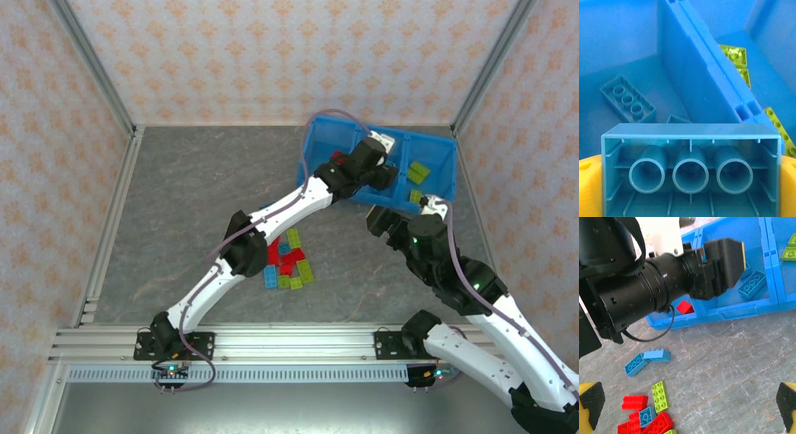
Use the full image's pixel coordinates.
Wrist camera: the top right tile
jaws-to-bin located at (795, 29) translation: 130 mm to the right, 8 mm up and 216 mm forward.
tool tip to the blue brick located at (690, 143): 18 mm.
